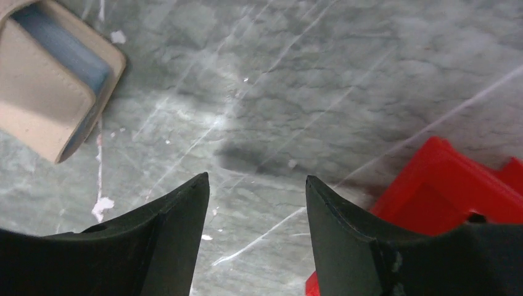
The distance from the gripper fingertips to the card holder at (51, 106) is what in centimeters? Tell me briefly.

Roughly 10.6cm.

